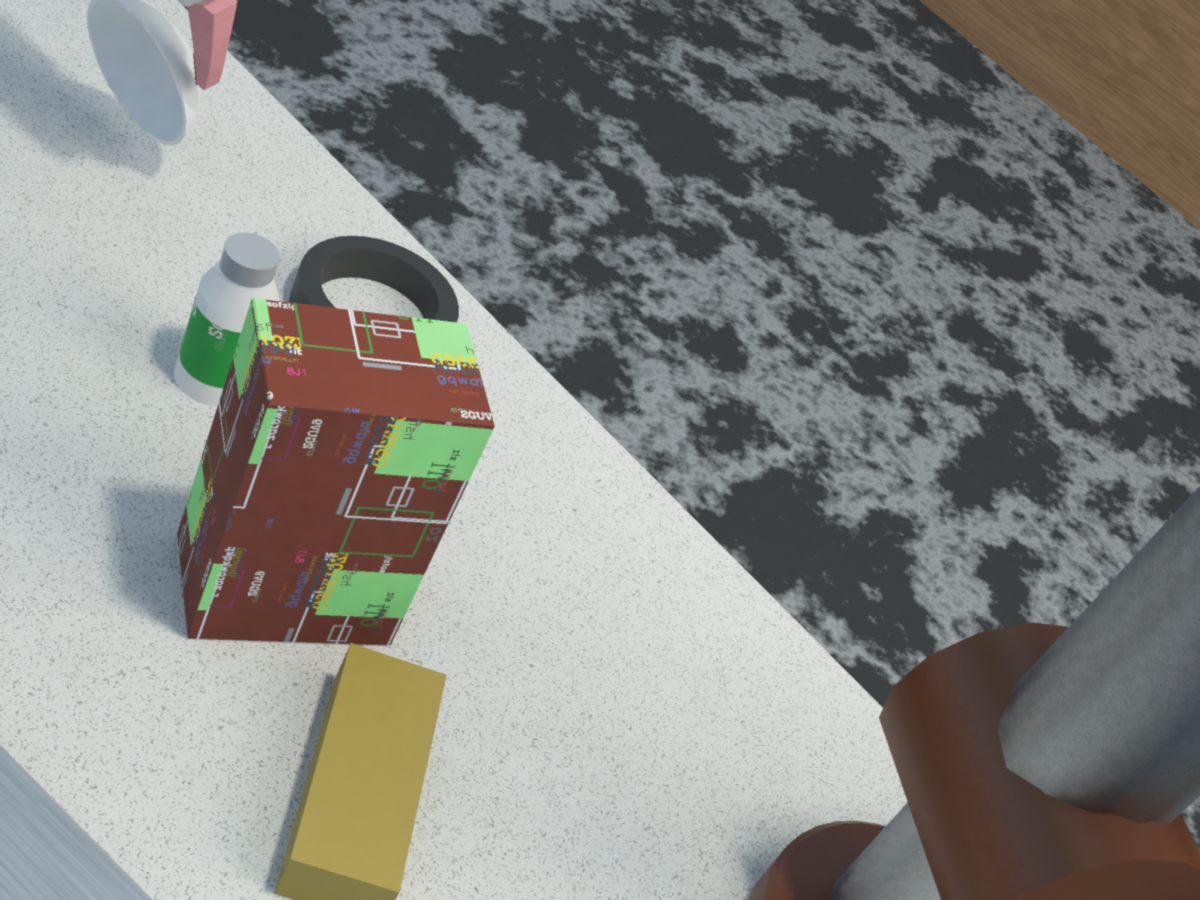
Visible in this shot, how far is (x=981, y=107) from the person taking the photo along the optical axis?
130.84 inches

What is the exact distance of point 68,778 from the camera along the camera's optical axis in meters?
0.75

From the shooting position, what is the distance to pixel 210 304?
90.3 cm

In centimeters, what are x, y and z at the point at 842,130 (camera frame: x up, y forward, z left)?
(57.9, 303.4, -43.9)

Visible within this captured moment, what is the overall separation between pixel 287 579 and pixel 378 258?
1.027 feet

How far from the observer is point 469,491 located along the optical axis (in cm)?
97.8

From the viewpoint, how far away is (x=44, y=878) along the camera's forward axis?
703mm

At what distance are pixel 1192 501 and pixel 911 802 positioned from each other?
0.19 metres

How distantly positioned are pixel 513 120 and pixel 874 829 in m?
1.93

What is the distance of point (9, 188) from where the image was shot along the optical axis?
1.01 meters

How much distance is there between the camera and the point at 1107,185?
129.61 inches

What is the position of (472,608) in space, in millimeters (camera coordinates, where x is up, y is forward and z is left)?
(-87, 915, 70)

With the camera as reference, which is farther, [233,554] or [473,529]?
[473,529]

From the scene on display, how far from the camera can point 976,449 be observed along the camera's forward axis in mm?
2489

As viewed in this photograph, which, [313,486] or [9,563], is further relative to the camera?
[9,563]

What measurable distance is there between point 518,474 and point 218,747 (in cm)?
27.8

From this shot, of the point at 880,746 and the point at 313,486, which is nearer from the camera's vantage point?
the point at 313,486
